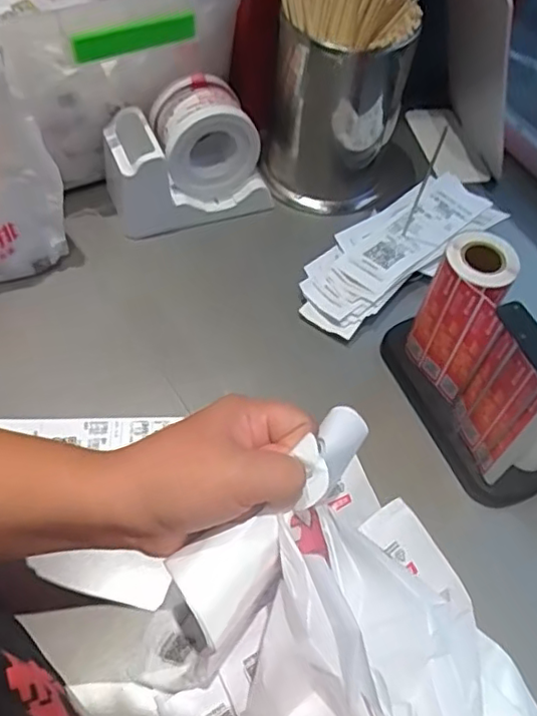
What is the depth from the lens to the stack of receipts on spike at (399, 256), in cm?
61.3
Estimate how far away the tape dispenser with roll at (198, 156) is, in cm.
59.8
